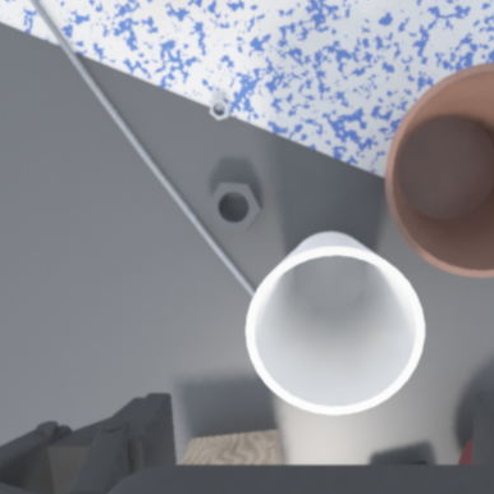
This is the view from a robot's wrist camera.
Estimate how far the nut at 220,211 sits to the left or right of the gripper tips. 5.6 cm left
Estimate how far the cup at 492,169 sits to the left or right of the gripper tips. 9.4 cm right
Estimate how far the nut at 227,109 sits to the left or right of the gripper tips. 5.1 cm left
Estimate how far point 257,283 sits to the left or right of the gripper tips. 3.8 cm left
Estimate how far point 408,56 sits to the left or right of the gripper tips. 4.6 cm right
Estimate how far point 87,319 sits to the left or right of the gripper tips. 14.4 cm left
